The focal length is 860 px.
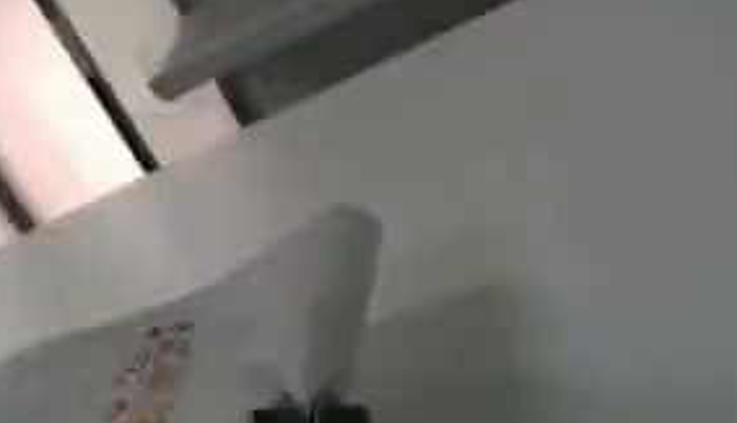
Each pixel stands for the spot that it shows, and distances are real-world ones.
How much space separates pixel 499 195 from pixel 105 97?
2.556 feet

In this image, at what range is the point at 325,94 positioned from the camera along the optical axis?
576 millimetres

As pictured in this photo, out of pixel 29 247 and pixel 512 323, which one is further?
pixel 29 247

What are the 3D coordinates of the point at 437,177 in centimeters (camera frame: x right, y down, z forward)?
(3.1, -1.5, 40.8)

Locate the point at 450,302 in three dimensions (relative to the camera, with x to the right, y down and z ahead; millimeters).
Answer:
(29, 34, 322)

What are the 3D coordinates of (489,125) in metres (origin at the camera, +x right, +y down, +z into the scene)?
(0.058, -0.041, 0.428)

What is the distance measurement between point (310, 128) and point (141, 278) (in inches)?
5.64

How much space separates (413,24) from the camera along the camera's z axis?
1.439m

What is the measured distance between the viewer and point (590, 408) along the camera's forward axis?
0.818 ft

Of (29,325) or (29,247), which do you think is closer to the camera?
(29,325)

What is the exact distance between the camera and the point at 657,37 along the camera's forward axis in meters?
0.424

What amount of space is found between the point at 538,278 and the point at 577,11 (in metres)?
0.238

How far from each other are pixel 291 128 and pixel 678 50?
24.1cm

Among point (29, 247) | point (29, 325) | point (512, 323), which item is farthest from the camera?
point (29, 247)

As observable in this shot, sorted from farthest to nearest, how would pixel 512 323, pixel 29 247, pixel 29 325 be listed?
pixel 29 247, pixel 29 325, pixel 512 323

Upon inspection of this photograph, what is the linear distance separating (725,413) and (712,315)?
0.038 meters

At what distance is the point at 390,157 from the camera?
452 millimetres

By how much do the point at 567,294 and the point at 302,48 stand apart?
120.8 centimetres

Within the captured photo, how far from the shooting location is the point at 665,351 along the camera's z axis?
25.5 cm

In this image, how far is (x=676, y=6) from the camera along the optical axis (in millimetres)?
445

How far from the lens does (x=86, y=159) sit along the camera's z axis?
6.088 feet

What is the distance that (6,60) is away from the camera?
1748 millimetres
